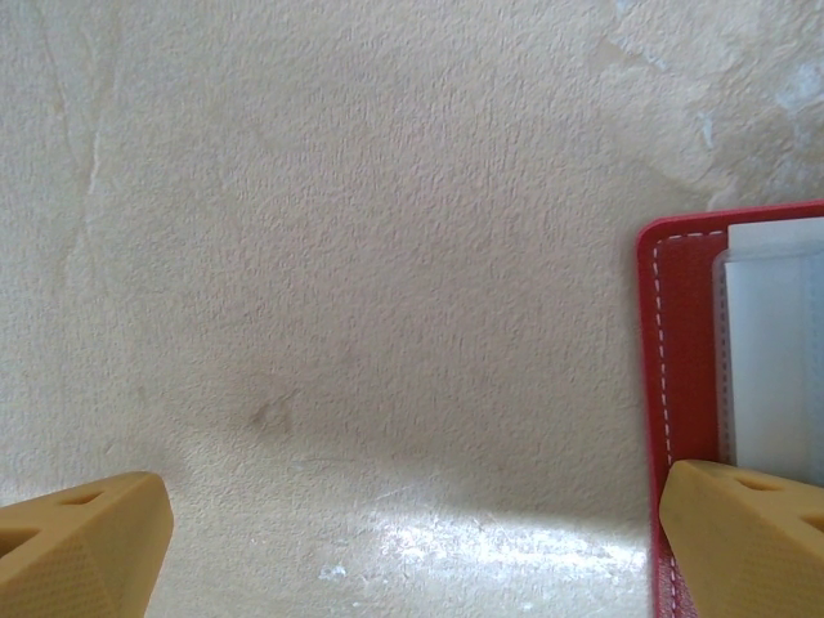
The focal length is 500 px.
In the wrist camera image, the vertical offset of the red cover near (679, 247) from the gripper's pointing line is 43 millimetres up.
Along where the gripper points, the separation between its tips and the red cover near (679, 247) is 14 millimetres.
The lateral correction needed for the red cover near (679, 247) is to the right.
